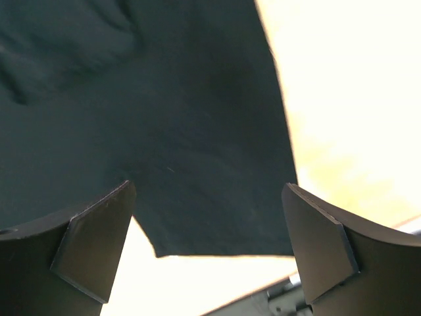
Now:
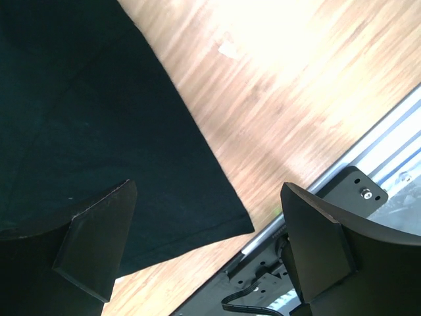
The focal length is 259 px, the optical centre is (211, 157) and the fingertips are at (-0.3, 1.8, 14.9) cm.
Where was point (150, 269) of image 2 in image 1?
[205, 259]
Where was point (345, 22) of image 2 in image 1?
out of view
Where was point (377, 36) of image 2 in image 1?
out of view
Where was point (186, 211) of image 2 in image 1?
[254, 215]
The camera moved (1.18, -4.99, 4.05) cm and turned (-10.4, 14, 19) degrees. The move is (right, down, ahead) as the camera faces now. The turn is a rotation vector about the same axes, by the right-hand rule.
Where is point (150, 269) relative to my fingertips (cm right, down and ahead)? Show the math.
In image 1: (205, 259)
Lens distortion: small
Without the rotation = (205, 259) rotated by (10.4, -14, -19) degrees = (169, 217)
Disparity in y = 217 - 269 = -52 px
Pixels from centre = 217 - 157 = 60 px
Depth = (focal length * move down - pixels from centre * move ahead) / disparity = (259 * (-4.99) - 60 * 4.05) / (-52) = (-1292.41 - 243) / (-52) = -1535.41 / (-52) = 29.5 cm
Right of the camera = (x - centre x) * depth / focal length = (150 - 211) * 29.5 / 259 = -6.9 cm
Down from the camera = (y - centre y) * depth / focal length = (269 - 157) * 29.5 / 259 = 12.8 cm
Offset = (right, down, depth) - fingertips = (-6.9, 12.8, 29.5) - (-0.3, 1.8, 14.9) = (-6.6, 11.0, 14.6) cm
Would the fingertips close on that exact spot? no
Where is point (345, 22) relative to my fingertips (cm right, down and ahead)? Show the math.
In image 1: out of view, so can't triangulate
Depth by eye: about 19.4 cm
Right of the camera: about 10.2 cm
Down from the camera: about -10.3 cm
Offset = (right, down, depth) - fingertips = (10.2, -10.3, 19.4) - (-0.3, 1.8, 14.9) = (10.5, -12.1, 4.5) cm
Would the fingertips close on that exact spot? no
